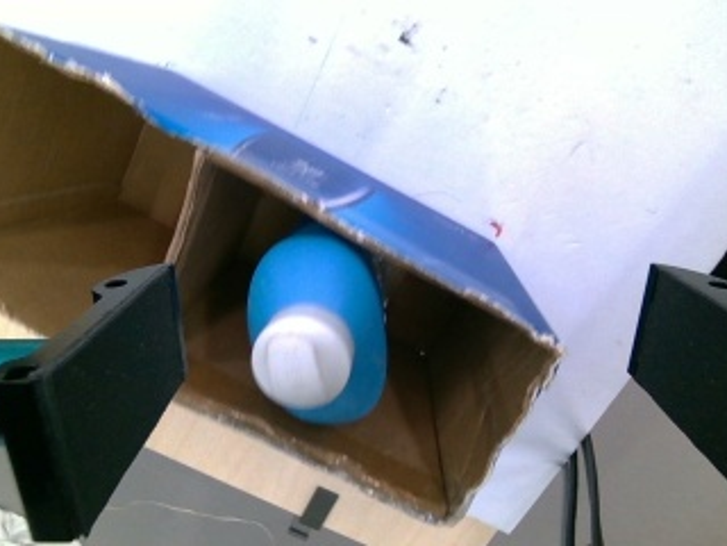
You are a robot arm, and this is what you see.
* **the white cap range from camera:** 152 millimetres
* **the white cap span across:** 32 millimetres
